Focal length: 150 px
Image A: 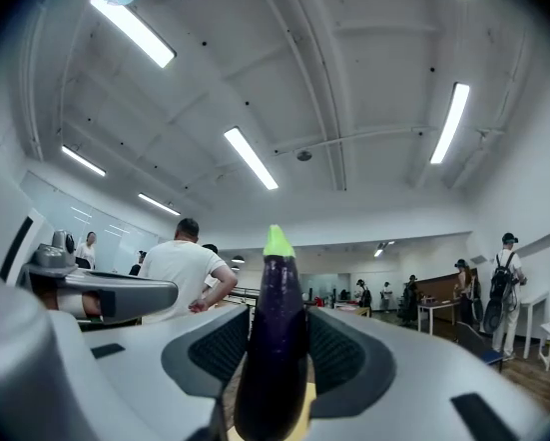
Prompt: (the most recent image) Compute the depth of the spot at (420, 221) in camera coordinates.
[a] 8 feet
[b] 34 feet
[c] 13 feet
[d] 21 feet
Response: a

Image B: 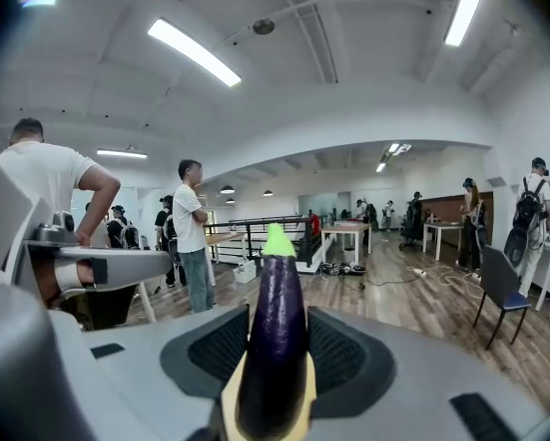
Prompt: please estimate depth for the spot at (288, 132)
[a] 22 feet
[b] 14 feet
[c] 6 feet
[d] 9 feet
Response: d

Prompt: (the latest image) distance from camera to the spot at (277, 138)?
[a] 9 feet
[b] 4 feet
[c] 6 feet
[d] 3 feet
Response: a

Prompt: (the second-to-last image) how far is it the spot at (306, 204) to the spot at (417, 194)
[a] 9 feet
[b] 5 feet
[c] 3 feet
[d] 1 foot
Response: a

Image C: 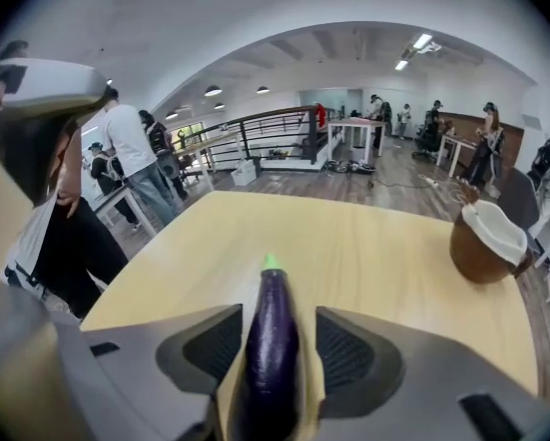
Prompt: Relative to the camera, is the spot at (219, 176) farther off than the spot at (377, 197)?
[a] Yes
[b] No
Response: a

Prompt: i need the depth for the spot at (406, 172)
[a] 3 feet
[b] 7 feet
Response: b

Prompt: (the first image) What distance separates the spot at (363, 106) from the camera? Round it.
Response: 6 feet

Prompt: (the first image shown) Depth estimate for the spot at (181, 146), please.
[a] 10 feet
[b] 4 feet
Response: a

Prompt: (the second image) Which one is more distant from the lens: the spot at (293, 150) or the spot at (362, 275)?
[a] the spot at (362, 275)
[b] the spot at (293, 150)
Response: b

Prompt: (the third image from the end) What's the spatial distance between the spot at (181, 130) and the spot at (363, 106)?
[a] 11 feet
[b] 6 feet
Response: a

